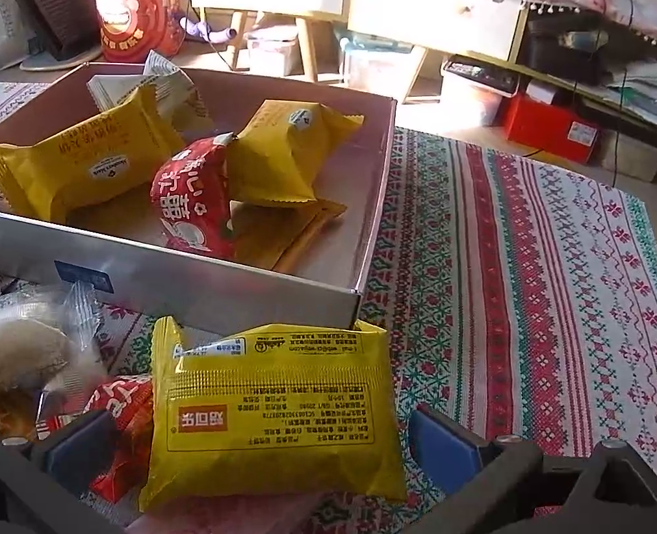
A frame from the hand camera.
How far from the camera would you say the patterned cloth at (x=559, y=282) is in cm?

27.8 centimetres.

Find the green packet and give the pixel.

I'd need a view that shows the green packet, and this one doesn't.

